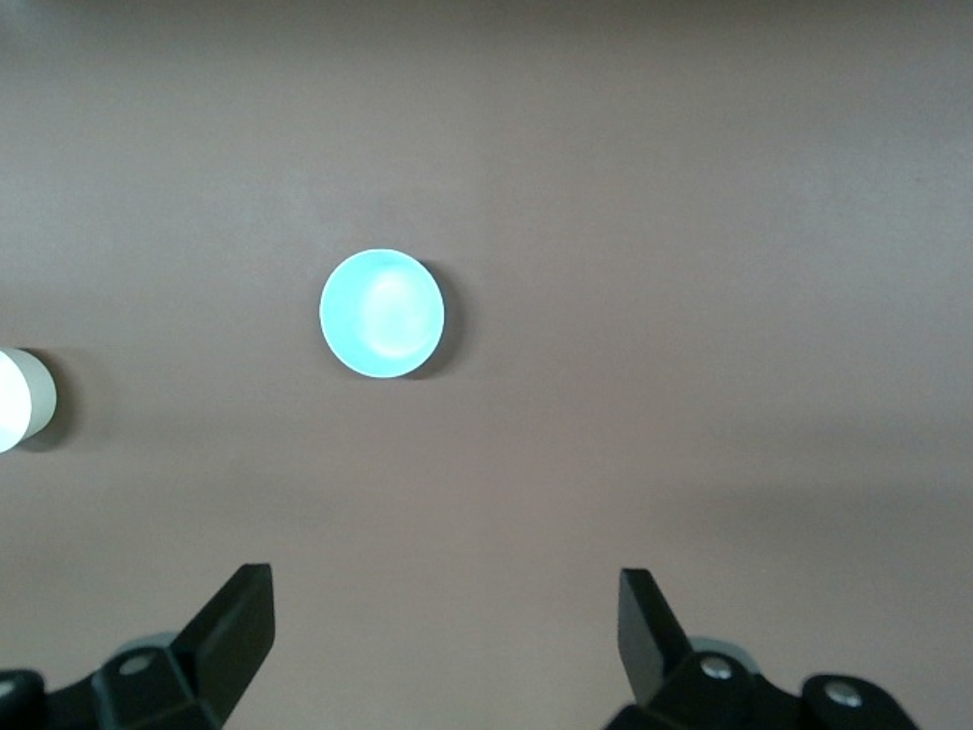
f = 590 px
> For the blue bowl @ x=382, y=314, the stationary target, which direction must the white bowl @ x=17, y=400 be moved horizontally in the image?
Right
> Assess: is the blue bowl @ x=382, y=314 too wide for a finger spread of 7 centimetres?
Yes
